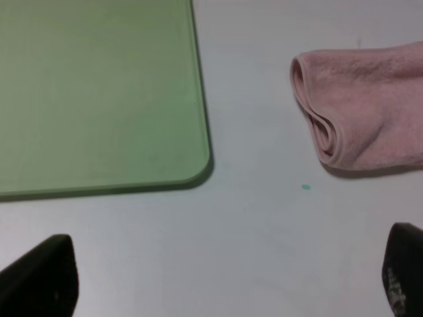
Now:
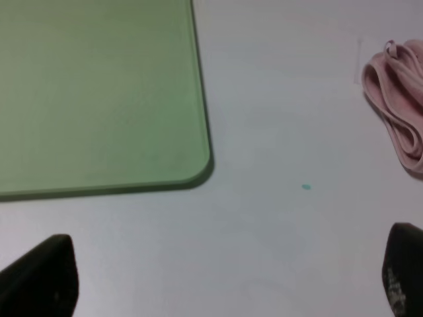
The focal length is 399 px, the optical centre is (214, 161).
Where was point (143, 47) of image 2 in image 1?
[142, 47]
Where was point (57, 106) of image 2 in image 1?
[56, 106]
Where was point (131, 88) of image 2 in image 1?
[131, 88]
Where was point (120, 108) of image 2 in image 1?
[120, 108]
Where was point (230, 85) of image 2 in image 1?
[230, 85]
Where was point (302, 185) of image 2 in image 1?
[302, 186]
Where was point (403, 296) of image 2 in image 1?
on the gripper
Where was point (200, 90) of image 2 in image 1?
[200, 90]
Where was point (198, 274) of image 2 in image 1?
[198, 274]
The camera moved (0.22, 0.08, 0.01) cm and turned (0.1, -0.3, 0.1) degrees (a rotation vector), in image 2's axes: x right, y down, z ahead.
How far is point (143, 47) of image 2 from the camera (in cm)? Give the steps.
In image 1: (142, 47)
Lens distortion: small
Corrected for the turn = (142, 47) rotated by (-0.1, 0.3, -0.1) degrees = (144, 48)
Shift in x = 144 - 143 = 1 px, too small to triangulate
Estimated depth ≈ 52.6 cm
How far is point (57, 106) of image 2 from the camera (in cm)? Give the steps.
In image 1: (56, 106)
Lens distortion: small
Corrected for the turn = (56, 106) rotated by (-0.1, 0.3, -0.1) degrees = (58, 107)
Shift in x = 58 - 57 = 1 px, too small to triangulate
Estimated depth ≈ 46.0 cm
